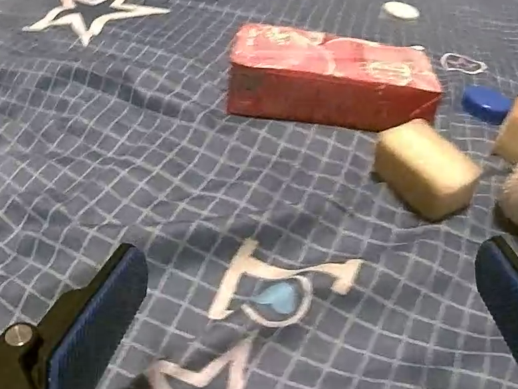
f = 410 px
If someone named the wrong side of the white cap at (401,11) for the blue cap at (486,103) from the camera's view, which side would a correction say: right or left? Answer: right
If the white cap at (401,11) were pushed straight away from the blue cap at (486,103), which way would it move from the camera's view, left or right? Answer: left
